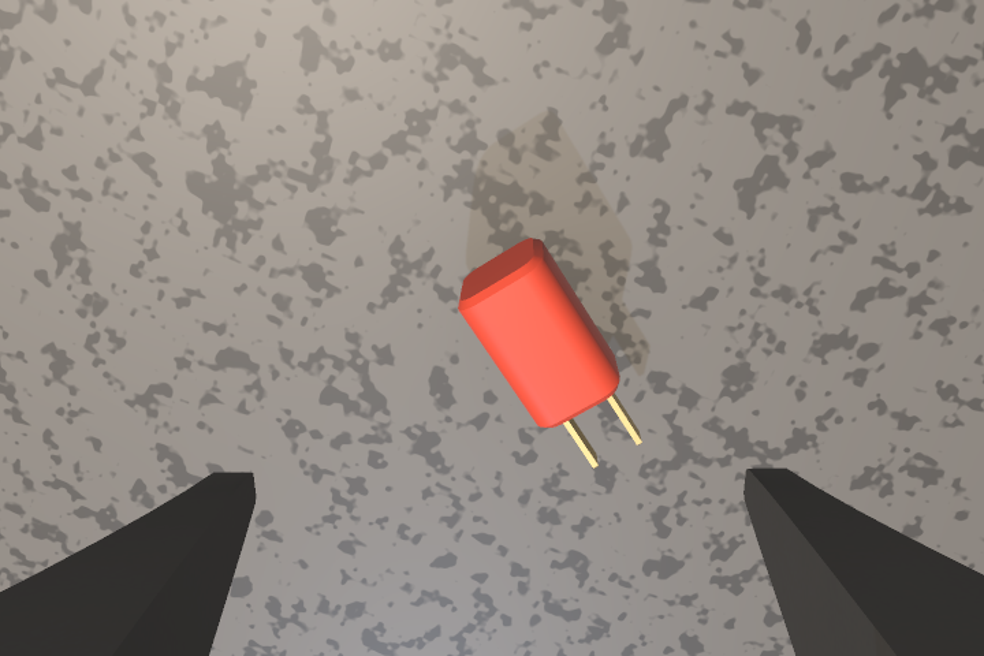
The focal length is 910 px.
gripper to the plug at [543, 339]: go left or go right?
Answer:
right
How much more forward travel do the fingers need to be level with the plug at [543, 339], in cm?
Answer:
~7.0 cm
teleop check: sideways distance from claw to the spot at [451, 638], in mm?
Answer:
13 mm left
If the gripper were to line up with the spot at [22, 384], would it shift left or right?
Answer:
left
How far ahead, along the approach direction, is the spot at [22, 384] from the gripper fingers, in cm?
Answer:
~9.9 cm
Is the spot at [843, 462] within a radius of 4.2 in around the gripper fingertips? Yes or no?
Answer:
no
